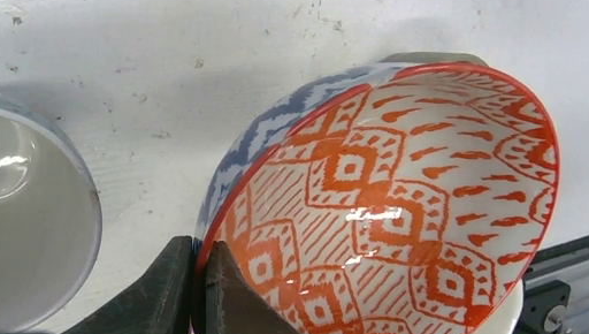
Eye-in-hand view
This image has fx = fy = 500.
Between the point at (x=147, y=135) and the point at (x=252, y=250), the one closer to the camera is the point at (x=252, y=250).
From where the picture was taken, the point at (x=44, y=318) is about 6.4 in away.
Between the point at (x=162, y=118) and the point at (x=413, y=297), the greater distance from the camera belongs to the point at (x=162, y=118).
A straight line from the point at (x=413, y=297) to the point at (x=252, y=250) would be 2.4 in long.
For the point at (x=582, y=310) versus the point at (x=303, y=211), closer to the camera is the point at (x=303, y=211).
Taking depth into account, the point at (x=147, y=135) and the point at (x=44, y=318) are 5.1 in apart.
